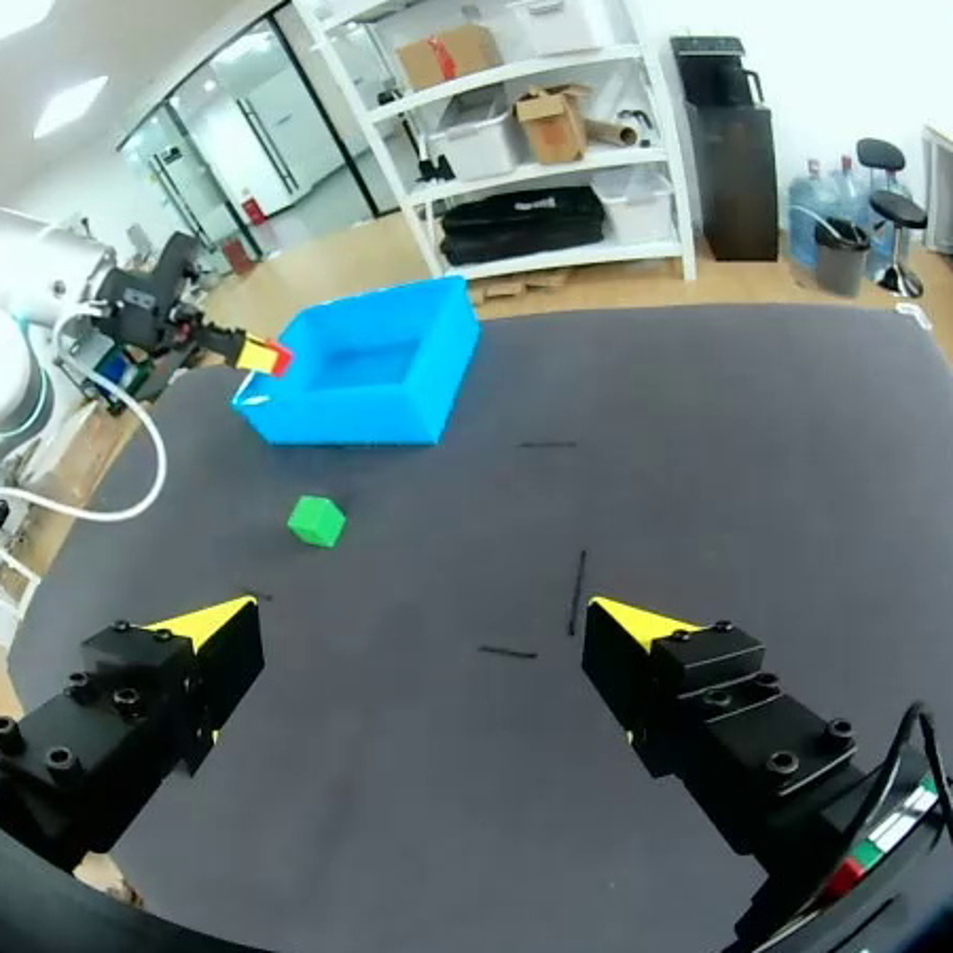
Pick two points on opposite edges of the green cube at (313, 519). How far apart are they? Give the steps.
True size ≈ 4.4 cm
Opposite edges: (294, 509), (341, 533)
Size in pixels = √((341 - 294)² + (533 - 509)²) = 53 px
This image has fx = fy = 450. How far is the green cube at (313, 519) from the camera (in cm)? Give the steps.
Depth = focal length × true size / size in pixels = 450 × 4.4 / 53 = 37.4 cm
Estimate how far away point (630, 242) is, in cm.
154.4
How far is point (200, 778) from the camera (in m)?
0.245
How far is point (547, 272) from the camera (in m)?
1.796
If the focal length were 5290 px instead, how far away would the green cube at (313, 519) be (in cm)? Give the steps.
Depth = focal length × true size / size in pixels = 5290 × 4.4 / 53 = 439.2 cm
